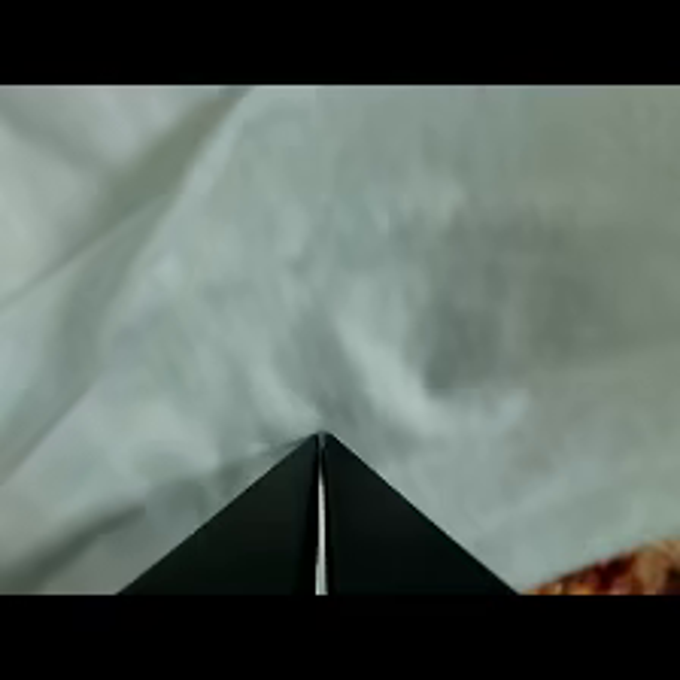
Tell me the distance between the camera and point (59, 119). Answer in inches. Tell me briefly. Answer: 5.5 inches.
Tell me the distance between the camera and point (129, 198). Answer in inches. Tell me briefly. Answer: Roughly 6.0 inches from the viewpoint.
Does point (62, 162) sit beyond the 2 inches mark from the camera? Answer: yes
Give me the direct distance from point (59, 119) to point (92, 107). Answer in inches. Tell me briefly. Answer: They're about 0.3 inches apart.
From the camera, how far is point (19, 125) in inches? Tell me briefly. Answer: Estimated at 5.4 inches.
Work out how far point (125, 186) is from the camera's viewpoint. Answer in inches. Tell me briefly. Answer: Its depth is about 5.9 inches.
Please tell me the depth of point (25, 168) as seen from the camera. Answer in inches. Tell me briefly. Answer: Somewhere near 5.5 inches.
What's the z-distance of point (92, 107) from the camera in inches? Tell me briefly. Answer: I'd estimate 5.6 inches.
